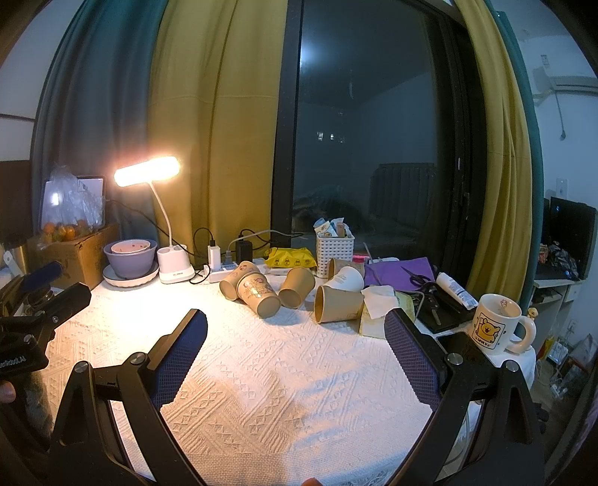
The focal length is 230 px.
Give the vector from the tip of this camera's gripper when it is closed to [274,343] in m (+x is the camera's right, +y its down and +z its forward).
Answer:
(-0.038, 0.130, 0.234)

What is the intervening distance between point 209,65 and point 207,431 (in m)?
0.773

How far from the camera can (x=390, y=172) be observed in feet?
2.808

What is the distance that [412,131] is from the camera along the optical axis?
0.848 meters

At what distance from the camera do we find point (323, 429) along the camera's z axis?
0.661 feet

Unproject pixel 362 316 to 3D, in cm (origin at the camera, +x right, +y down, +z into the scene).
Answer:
(11.7, 12.4, 37.9)

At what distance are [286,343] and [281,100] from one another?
0.662 meters

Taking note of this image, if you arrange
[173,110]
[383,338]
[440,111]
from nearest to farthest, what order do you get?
1. [383,338]
2. [173,110]
3. [440,111]

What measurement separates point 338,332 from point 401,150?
815mm

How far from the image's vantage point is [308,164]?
71.7 cm

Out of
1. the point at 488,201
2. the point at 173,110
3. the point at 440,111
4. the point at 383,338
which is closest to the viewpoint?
the point at 383,338

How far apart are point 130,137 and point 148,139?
0.078 metres

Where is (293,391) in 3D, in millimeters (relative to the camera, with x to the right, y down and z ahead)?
(-3, 195, 263)

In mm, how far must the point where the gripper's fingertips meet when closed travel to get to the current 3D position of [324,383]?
218

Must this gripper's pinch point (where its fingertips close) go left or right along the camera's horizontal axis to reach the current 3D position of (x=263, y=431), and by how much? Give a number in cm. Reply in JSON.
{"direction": "left", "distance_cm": 3.8}

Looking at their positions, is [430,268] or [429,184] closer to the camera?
[430,268]

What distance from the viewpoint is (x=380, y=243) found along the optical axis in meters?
0.938

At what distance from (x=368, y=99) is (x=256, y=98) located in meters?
0.477

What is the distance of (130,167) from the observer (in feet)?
1.234

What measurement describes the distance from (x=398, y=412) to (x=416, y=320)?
0.769ft

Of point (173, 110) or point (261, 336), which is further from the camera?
point (173, 110)

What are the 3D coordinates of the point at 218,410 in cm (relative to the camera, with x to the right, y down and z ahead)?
(-9.6, 20.4, 21.8)

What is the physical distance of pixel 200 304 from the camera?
462 millimetres

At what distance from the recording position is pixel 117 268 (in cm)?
47.0

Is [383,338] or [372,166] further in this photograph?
[372,166]

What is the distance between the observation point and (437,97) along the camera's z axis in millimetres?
832

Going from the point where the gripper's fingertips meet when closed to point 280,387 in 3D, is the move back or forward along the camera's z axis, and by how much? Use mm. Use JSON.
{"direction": "forward", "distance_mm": 140}
